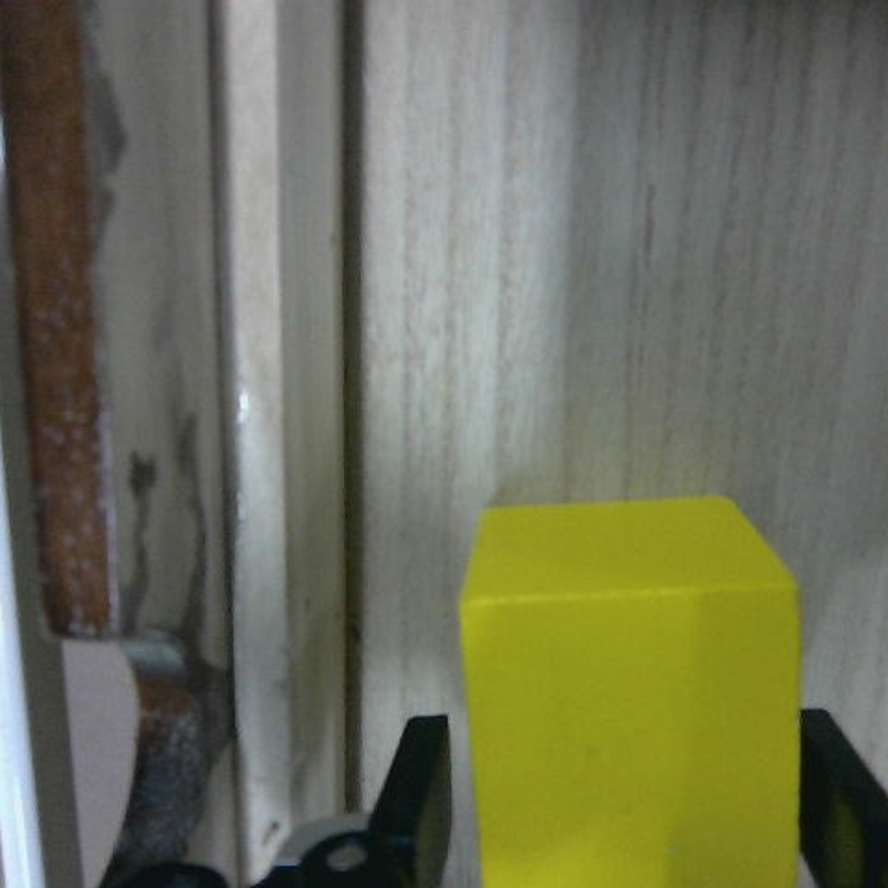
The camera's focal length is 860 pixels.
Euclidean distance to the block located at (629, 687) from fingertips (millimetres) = 42
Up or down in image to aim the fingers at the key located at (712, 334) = Not in the image
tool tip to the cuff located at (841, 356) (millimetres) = Not found
